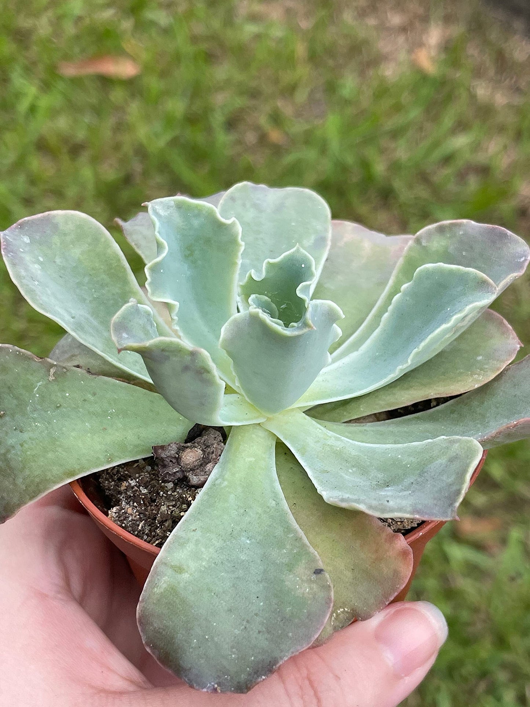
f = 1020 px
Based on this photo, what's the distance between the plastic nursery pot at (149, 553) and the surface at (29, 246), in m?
Around 0.07 m, point to point.

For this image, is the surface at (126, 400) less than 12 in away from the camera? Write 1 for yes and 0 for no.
1

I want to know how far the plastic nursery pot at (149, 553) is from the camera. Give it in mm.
I'd estimate 203 mm.

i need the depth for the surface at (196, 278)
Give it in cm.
Roughly 22 cm from the viewpoint.

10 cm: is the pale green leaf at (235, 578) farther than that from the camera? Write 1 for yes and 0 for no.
1

